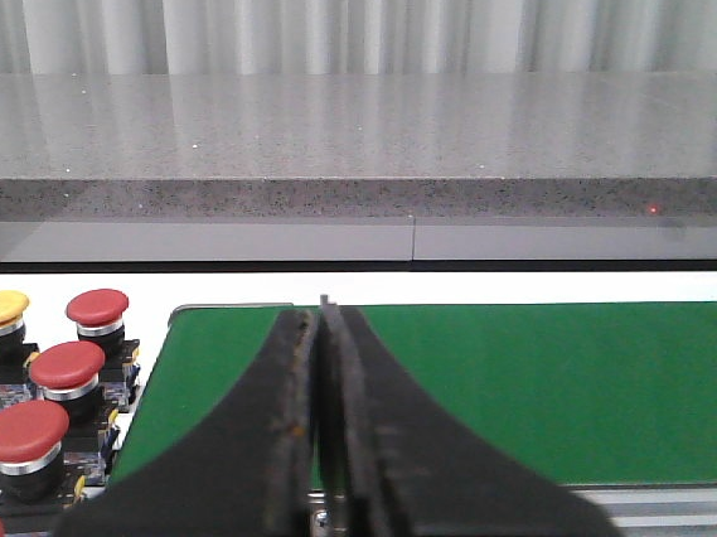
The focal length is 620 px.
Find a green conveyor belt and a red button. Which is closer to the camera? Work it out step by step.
Green conveyor belt: at (595, 392), depth ≈ 31.4 cm
Red button: at (100, 306), depth ≈ 39.0 cm
Comparison: 31.4 < 39.0
Closer to the camera: green conveyor belt
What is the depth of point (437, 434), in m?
0.072
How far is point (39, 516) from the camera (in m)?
0.292
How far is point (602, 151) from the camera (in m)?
0.627
